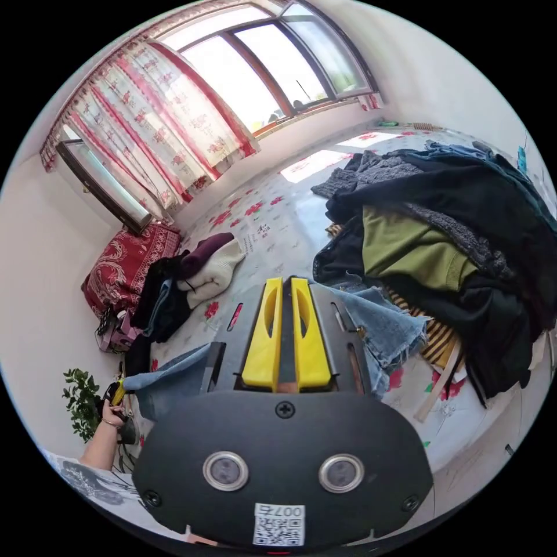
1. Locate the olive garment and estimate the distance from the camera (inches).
<407, 244>, 11.6 inches
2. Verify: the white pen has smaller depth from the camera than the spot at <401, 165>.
I don't see a white pen.
